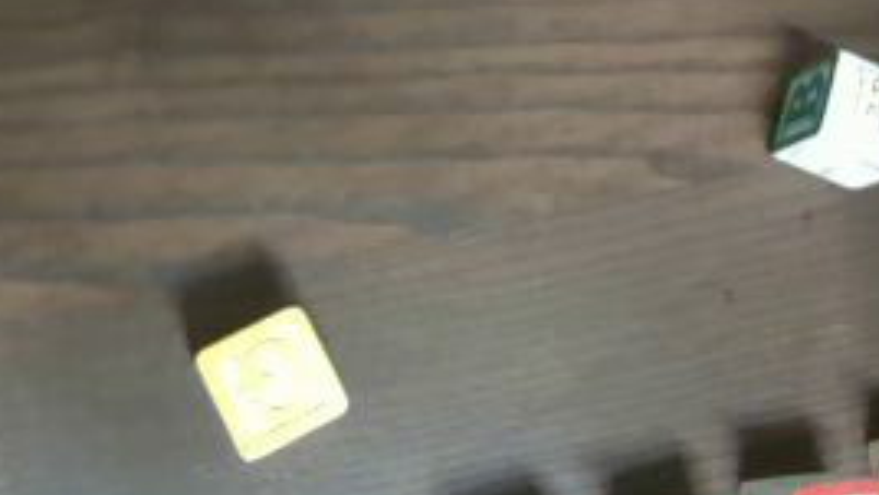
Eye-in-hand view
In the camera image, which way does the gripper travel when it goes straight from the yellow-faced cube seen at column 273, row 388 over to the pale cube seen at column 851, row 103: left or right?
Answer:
right
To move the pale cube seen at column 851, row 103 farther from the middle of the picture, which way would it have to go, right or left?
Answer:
right
